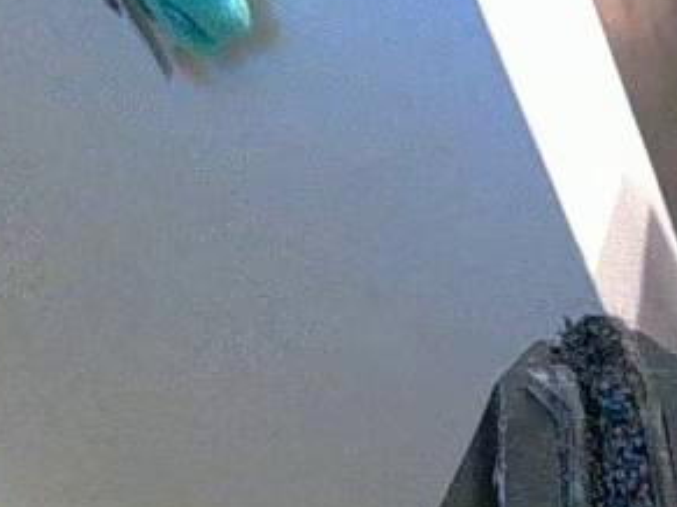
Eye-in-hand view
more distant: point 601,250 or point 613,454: point 601,250
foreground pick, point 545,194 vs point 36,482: point 545,194
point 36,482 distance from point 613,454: 34 inches
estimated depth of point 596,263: 21 inches
